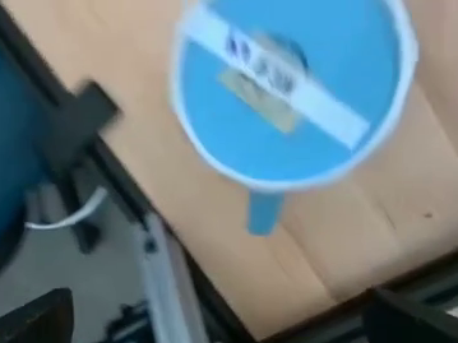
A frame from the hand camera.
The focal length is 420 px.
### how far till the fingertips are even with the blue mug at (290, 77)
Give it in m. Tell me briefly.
0.037 meters from the fingertips.

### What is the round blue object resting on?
It is resting on a light wooden surface.

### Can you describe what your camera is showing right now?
I see a round blue object with a pale rim and a strip of white tape with dark writing across it, resting on a light wooden surface with dark edges.

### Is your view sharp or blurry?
The view is blurry, so fine details like the writing are hard to make out.

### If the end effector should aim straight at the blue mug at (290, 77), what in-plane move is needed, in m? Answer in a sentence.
Correction is 0.021 meters to the right and 0.056 meters up.

